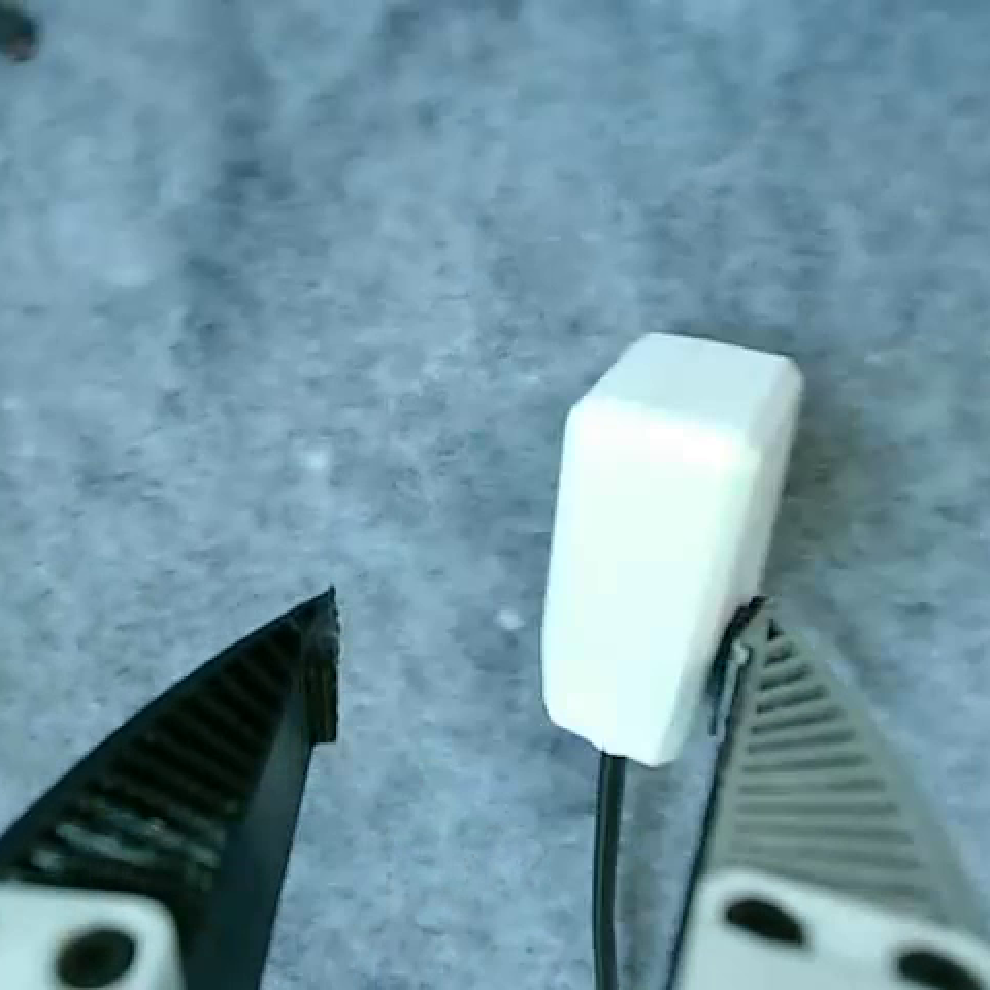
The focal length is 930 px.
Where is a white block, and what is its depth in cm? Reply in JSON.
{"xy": [665, 537], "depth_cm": 11.2}
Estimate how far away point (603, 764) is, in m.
0.153
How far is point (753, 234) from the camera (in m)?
0.121
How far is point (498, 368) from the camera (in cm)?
13.0
